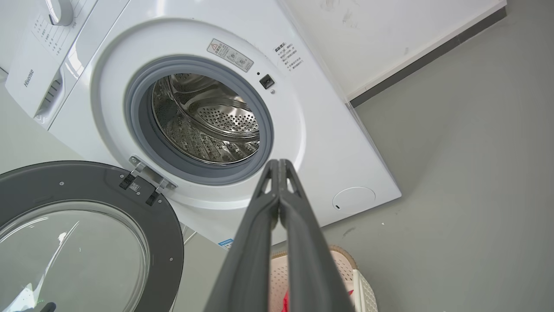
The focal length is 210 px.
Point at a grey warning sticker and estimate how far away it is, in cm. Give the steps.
Pixel: (230, 55)
Edge pixels: (210, 44), (251, 67)
Size in the image = √((251 − 210)² + (67 − 44)²) = 47 px
Physical size ≈ 8.3 cm
Depth = focal length × physical size / size in the image = 210 × 8.3 / 47 = 37.1 cm
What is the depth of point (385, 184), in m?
0.55
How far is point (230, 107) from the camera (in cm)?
87.0
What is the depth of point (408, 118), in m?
0.78
